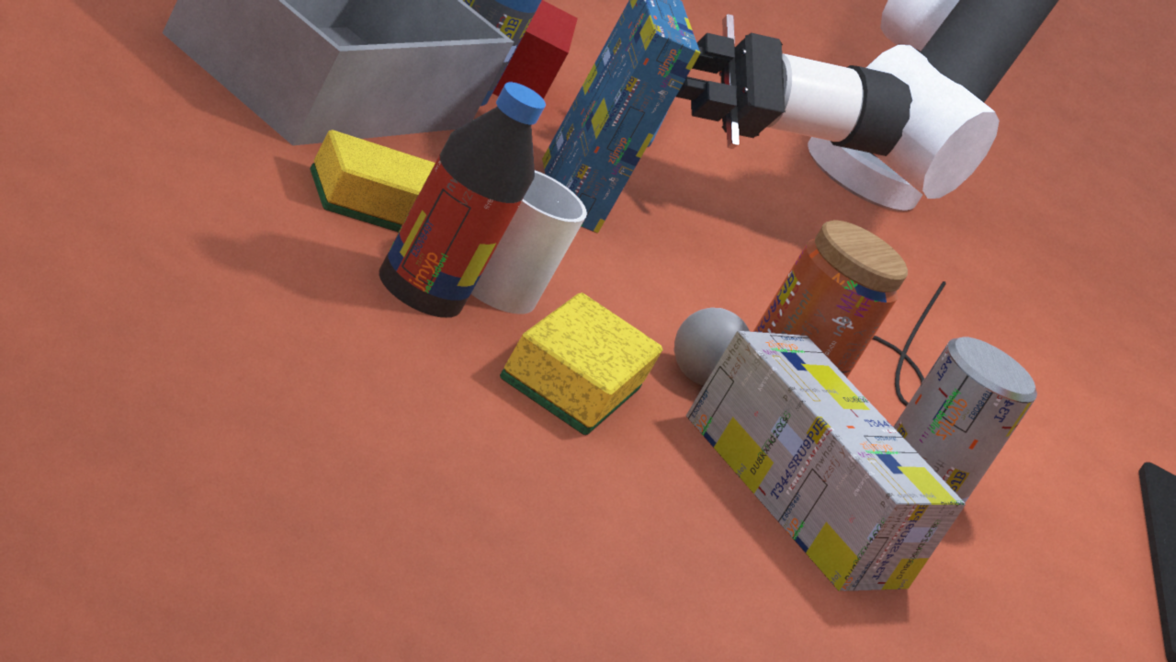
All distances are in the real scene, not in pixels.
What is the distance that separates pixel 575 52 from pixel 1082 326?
526 millimetres

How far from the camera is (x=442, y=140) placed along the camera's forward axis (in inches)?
77.14

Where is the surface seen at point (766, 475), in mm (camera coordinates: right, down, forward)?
(121, 98, 1705)

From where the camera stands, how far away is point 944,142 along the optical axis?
202.8 centimetres

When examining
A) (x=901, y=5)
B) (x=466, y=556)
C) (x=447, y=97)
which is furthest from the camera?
(x=901, y=5)

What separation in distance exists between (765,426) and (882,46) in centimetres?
112.5

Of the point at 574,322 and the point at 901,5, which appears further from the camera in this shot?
the point at 901,5

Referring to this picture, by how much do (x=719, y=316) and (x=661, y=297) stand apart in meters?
0.126

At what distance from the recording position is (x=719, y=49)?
6.576ft

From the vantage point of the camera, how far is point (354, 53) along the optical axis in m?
1.804

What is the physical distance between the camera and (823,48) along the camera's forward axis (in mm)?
2640

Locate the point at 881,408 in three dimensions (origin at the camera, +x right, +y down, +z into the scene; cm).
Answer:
(22.5, 6.0, 193.6)

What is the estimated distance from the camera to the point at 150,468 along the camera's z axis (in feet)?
4.558

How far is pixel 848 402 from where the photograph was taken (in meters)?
1.719

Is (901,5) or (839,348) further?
(901,5)

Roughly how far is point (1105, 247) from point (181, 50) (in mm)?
1068

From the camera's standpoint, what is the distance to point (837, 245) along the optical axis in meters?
1.776
